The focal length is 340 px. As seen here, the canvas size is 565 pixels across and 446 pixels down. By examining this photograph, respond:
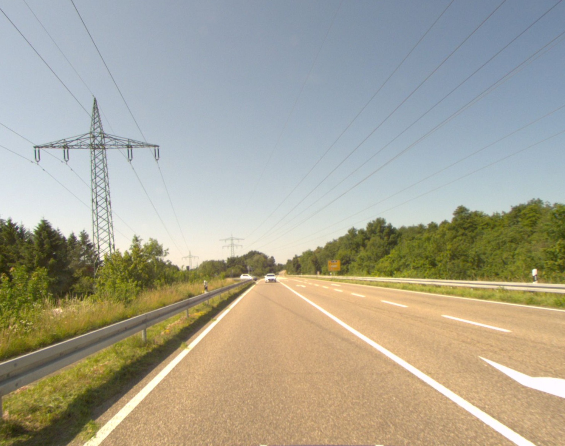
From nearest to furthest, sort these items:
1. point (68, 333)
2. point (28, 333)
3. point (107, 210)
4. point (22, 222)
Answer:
1. point (28, 333)
2. point (68, 333)
3. point (107, 210)
4. point (22, 222)

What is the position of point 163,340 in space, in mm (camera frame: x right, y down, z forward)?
(-2795, 2737, 7556)

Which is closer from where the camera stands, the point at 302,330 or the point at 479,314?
the point at 302,330

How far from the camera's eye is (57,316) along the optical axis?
10.7m

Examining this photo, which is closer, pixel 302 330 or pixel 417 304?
pixel 302 330

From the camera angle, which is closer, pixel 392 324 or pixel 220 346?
pixel 220 346

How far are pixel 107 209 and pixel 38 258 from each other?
1502cm

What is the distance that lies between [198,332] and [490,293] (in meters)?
13.6

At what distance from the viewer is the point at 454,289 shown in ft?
64.7

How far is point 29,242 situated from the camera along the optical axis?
5082 centimetres

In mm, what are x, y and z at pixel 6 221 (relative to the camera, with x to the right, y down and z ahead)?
(-45927, -160, 55224)

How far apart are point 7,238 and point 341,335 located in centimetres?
6205

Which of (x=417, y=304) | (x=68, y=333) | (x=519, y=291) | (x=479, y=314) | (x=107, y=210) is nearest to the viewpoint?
(x=68, y=333)

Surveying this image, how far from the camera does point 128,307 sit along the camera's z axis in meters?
15.8

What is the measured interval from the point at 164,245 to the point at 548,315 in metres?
37.9

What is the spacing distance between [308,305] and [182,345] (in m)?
9.77

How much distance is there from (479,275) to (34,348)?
51.2 meters

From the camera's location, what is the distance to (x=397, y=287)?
2683 cm

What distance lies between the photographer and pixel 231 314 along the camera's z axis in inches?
526

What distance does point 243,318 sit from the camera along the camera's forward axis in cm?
1214

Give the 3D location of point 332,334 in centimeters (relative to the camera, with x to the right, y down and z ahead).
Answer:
(129, 296, 886)

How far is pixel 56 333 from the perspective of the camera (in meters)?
8.94

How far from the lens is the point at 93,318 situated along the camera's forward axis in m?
11.0
